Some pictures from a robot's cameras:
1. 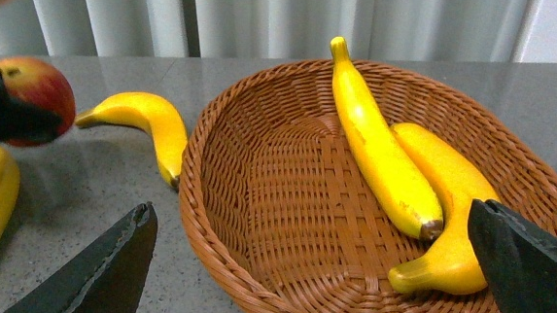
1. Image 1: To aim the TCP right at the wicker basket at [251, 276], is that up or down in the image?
down
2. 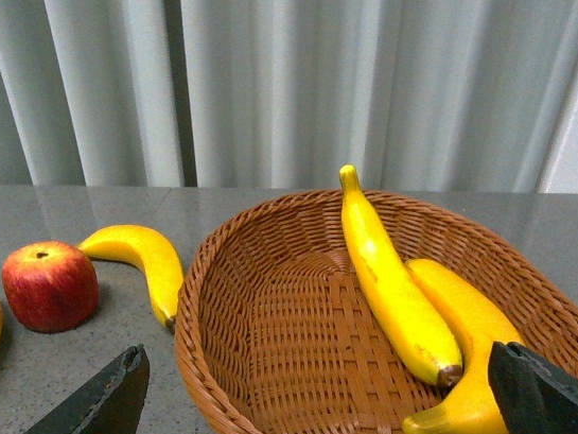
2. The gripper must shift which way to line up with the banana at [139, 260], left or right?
left
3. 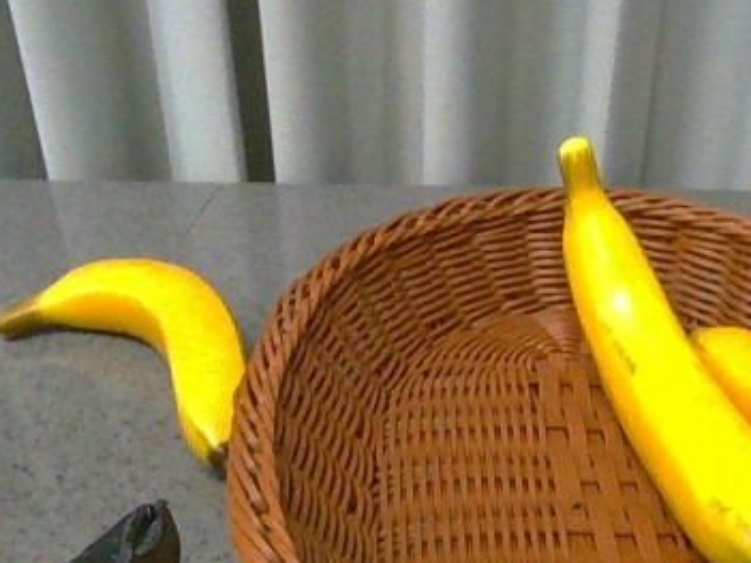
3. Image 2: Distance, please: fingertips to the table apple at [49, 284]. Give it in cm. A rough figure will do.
29cm
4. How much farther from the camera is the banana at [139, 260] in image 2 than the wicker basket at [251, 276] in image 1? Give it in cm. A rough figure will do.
21cm
